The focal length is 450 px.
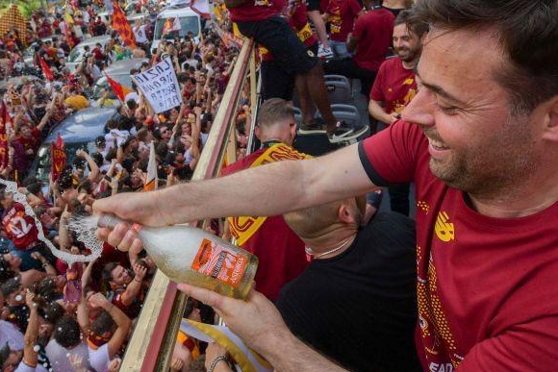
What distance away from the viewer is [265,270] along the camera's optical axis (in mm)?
2729

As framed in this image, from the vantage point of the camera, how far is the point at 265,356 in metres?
1.34

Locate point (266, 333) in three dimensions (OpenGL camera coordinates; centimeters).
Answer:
(-4, -42, -134)

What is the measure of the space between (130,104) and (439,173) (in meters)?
8.35

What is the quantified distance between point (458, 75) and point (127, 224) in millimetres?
1229

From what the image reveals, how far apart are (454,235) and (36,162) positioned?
8.93 m

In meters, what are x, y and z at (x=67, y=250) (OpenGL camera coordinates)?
(-2.07, -0.62, -4.42)

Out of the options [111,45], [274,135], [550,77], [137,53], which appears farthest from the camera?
[111,45]

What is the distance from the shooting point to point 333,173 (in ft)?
5.83

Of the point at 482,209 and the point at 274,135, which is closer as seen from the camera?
the point at 482,209

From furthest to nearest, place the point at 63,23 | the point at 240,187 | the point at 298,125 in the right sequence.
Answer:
the point at 63,23 > the point at 298,125 > the point at 240,187

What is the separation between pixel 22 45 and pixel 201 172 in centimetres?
2557

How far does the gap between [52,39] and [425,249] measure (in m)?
23.6

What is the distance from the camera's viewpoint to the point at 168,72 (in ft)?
15.9

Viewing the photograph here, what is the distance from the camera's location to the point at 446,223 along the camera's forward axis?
142cm

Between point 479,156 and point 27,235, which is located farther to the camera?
point 27,235

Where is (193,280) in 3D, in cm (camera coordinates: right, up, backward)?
(-27, -29, -146)

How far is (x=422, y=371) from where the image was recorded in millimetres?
1972

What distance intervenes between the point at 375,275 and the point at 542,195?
0.81m

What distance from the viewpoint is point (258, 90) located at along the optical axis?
547 centimetres

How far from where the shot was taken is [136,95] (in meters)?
9.35

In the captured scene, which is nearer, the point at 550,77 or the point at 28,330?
the point at 550,77

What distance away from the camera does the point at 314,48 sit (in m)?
6.38
